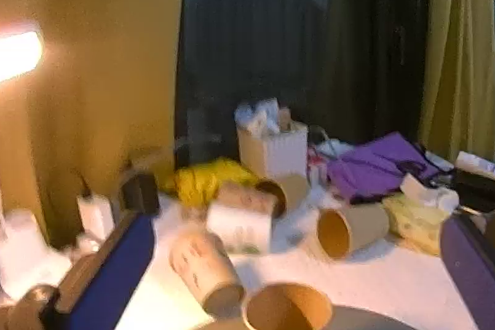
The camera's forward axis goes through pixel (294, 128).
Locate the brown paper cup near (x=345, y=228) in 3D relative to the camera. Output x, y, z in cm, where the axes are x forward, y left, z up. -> 49.3, -7.1, -15.2
